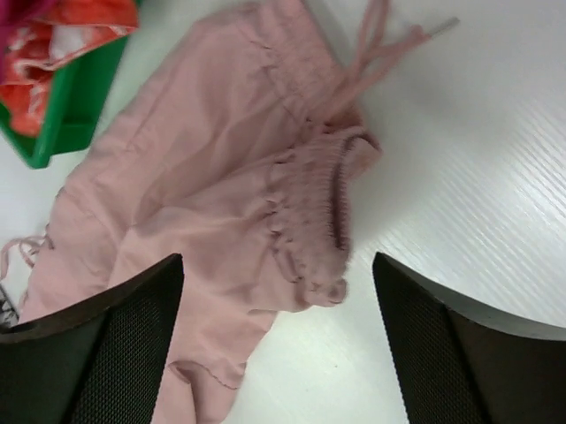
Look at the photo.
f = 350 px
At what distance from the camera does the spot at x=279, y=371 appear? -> About 0.329 meters.
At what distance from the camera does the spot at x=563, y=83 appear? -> About 0.182 meters.
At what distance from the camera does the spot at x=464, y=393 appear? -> About 0.076 meters.
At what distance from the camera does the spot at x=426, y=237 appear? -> About 0.234 meters.
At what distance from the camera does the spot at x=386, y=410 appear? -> About 0.282 meters.
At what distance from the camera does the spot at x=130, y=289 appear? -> About 0.104 meters.
